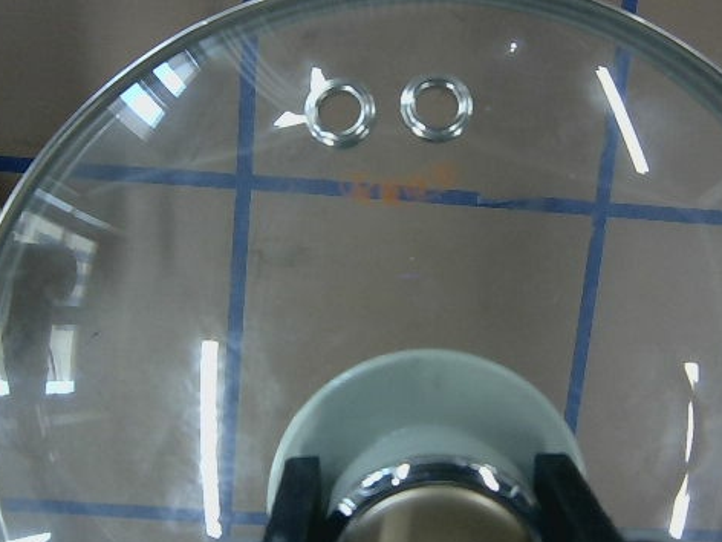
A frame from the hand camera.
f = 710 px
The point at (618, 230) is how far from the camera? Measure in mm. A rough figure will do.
451 mm
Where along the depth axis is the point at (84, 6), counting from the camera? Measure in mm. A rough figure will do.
429 mm
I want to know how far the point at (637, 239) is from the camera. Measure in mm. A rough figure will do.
449 mm
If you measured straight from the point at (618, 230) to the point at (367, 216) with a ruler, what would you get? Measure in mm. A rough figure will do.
162 mm
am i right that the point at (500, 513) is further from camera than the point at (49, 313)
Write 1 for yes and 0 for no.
0
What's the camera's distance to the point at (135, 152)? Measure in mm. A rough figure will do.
185 mm
